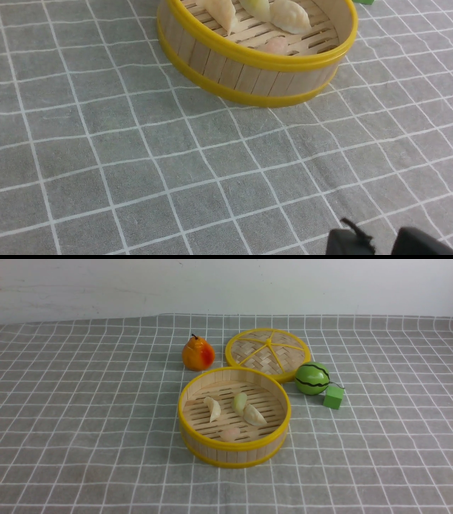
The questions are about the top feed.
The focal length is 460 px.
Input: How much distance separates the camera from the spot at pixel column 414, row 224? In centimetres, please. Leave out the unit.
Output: 46.2
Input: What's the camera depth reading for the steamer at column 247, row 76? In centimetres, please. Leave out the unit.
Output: 46.5
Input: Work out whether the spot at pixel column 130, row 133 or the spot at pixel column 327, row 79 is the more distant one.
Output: spot at pixel column 327, row 79
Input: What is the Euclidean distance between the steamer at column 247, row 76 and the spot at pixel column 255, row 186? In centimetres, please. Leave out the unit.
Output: 11.2
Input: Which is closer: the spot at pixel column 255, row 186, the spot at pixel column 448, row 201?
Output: spot at pixel column 255, row 186
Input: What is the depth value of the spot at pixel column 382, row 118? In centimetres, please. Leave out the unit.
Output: 55.7
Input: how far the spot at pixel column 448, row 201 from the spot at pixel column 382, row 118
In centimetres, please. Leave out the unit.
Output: 11.8
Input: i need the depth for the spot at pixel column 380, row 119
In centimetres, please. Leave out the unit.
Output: 55.4
